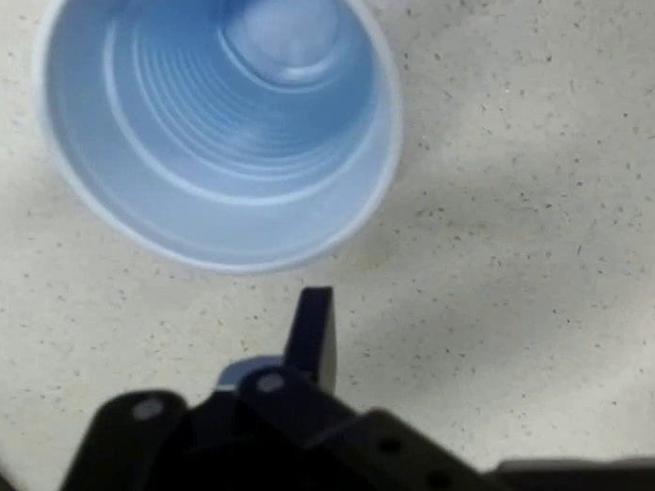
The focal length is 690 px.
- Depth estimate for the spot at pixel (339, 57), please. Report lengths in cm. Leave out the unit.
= 28.1
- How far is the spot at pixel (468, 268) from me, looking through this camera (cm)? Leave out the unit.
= 32.8
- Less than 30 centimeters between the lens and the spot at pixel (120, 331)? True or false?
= False
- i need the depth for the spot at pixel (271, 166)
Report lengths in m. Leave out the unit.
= 0.239
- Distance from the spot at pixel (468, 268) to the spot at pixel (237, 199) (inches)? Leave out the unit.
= 5.7
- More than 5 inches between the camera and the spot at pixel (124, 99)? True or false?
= True
